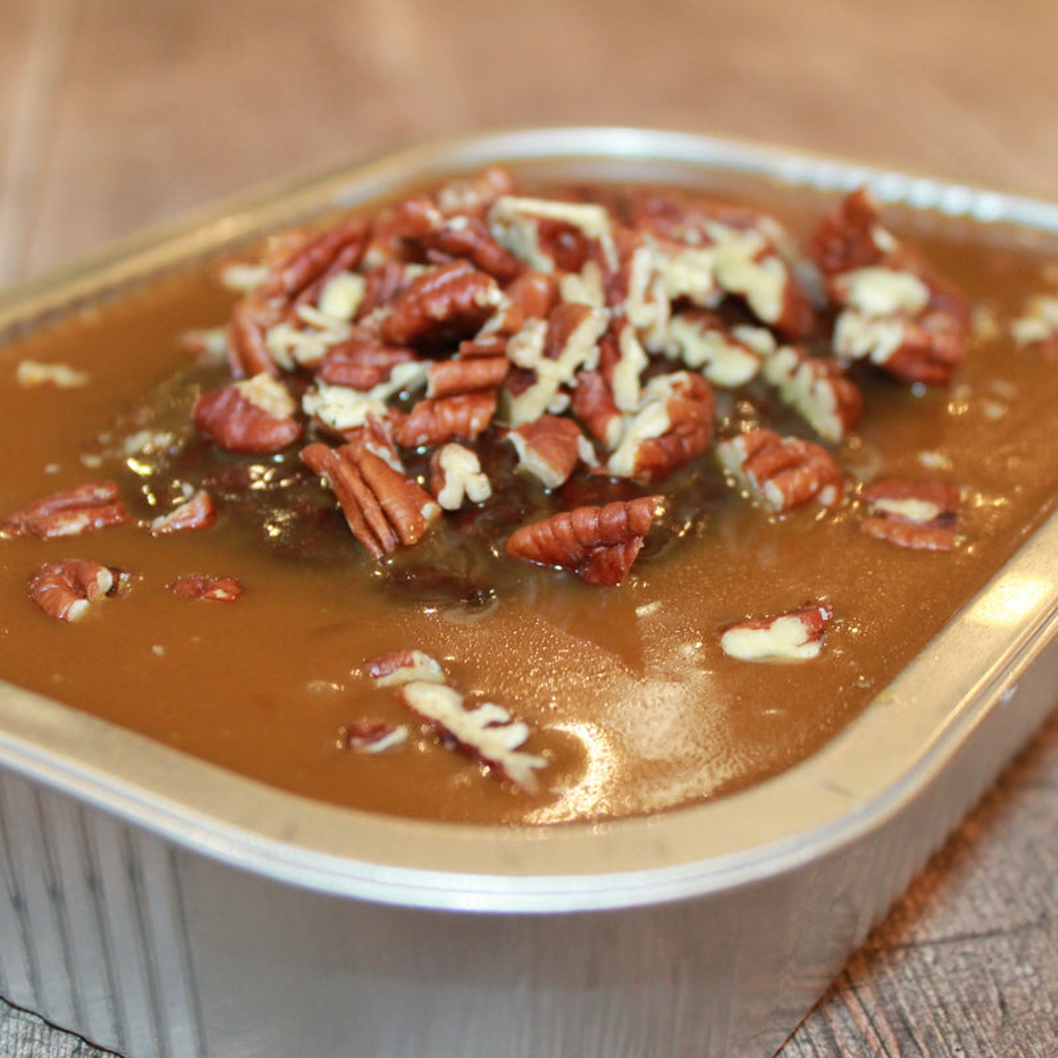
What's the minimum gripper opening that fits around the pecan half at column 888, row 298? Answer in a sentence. The real-world width of the pecan half at column 888, row 298 is close to 1.7 cm.
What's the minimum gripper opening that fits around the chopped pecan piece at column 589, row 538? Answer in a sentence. The real-world width of the chopped pecan piece at column 589, row 538 is close to 0.9 cm.
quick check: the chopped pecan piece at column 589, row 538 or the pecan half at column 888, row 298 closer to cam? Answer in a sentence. Between the chopped pecan piece at column 589, row 538 and the pecan half at column 888, row 298, the one that comes first in depth is the chopped pecan piece.
